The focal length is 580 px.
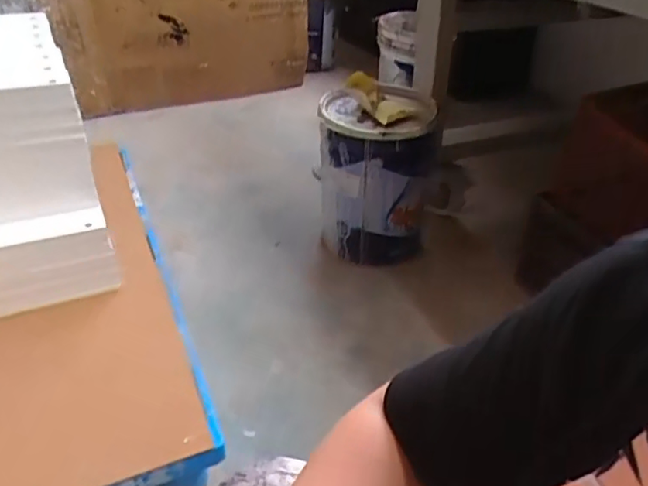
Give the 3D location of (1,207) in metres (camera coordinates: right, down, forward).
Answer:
(-0.596, -0.067, 1.120)

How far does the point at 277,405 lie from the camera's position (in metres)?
1.11

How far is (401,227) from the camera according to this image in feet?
4.76

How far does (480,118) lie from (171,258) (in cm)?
98.6

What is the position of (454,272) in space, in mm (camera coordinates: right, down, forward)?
(330, 75, 1448)

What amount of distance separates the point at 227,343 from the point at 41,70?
0.61m

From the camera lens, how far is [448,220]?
1598 mm

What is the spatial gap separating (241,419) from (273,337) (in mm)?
207

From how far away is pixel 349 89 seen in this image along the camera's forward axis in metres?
1.41

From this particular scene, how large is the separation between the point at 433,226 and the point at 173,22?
3.922ft

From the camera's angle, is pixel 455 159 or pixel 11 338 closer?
pixel 11 338

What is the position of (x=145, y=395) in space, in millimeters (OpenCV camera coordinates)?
(-310, 268, 1038)

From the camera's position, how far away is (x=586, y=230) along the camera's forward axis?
1.21 m

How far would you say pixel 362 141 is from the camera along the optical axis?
4.238 ft

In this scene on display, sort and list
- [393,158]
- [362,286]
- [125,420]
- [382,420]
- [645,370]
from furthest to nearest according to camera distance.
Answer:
1. [362,286]
2. [393,158]
3. [125,420]
4. [382,420]
5. [645,370]

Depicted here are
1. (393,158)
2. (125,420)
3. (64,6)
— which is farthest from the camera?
(64,6)

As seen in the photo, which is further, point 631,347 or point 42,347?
point 42,347

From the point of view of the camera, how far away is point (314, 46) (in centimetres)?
238.2

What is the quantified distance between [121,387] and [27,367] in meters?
0.16

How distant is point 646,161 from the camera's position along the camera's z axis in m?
1.08

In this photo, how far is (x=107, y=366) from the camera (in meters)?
1.06

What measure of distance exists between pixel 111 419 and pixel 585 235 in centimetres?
101.3
